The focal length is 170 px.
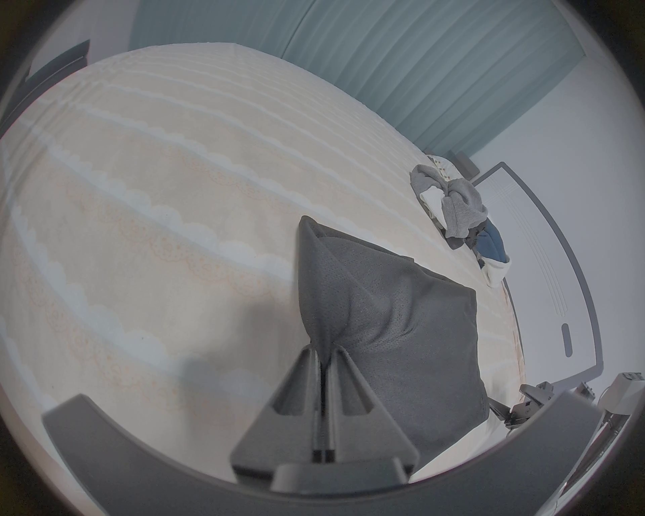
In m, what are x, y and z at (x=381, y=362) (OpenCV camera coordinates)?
(0.048, 0.083, 0.122)

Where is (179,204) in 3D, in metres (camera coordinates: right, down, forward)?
(-0.102, -0.039, 0.101)

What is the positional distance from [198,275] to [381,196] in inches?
10.19

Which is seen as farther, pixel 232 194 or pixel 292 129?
pixel 292 129

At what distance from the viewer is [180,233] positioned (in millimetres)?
95

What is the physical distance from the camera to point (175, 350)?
6.8 cm

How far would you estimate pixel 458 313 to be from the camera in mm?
209

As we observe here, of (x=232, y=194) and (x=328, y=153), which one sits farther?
(x=328, y=153)

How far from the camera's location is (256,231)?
125mm

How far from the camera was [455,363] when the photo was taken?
16.6 cm

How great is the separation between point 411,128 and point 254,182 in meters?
1.549

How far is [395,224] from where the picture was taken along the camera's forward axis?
0.780 feet

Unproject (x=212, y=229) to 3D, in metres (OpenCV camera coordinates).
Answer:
(-0.075, -0.020, 0.108)

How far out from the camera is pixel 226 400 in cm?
7.0

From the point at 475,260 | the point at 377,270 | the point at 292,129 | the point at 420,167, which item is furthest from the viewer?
the point at 475,260

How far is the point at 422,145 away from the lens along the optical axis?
1.206 metres

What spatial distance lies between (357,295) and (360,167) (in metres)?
0.232

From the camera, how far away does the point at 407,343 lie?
0.143 m

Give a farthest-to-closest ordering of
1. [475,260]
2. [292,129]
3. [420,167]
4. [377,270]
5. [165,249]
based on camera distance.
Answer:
[475,260] → [420,167] → [292,129] → [377,270] → [165,249]

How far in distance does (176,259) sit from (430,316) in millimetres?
242

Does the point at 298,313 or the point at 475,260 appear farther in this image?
the point at 475,260

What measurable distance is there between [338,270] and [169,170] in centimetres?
16.0

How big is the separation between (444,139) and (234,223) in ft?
5.892
